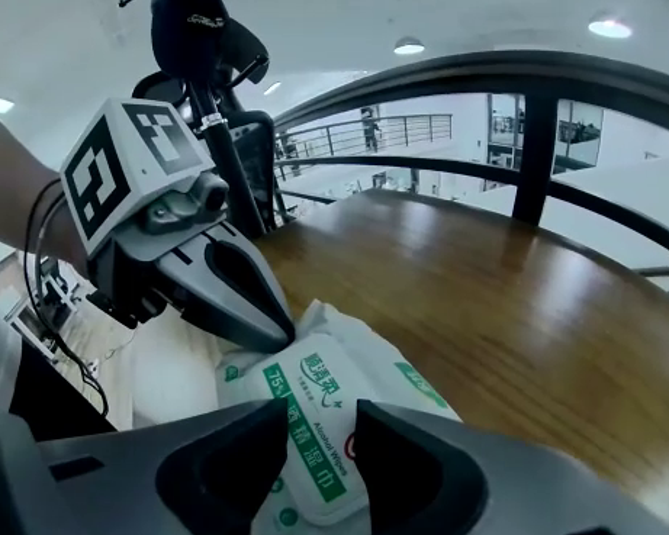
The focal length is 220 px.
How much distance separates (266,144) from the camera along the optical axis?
68.2cm

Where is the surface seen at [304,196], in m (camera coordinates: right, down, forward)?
(-0.161, -0.385, 1.170)

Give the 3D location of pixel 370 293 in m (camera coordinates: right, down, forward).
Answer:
(0.040, 0.029, 0.242)

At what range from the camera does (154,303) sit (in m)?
0.136

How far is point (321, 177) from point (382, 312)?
4.968 meters

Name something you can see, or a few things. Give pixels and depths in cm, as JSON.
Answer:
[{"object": "wet wipes pack", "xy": [319, 432], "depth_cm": 8.8}]

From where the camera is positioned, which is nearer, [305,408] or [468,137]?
[305,408]

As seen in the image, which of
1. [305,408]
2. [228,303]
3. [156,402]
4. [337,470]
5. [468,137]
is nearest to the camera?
[337,470]

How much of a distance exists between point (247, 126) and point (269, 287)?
644 millimetres

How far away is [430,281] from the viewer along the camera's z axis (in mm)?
241

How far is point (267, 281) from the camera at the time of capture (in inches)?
6.84

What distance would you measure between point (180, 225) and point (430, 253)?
0.915 feet

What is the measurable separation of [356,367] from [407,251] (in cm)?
21.5

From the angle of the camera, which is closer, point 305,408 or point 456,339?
point 305,408

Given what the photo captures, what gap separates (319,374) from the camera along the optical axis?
0.380ft

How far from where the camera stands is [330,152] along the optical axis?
15.609ft

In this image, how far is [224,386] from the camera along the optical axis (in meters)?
0.120

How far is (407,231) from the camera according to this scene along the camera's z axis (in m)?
0.347
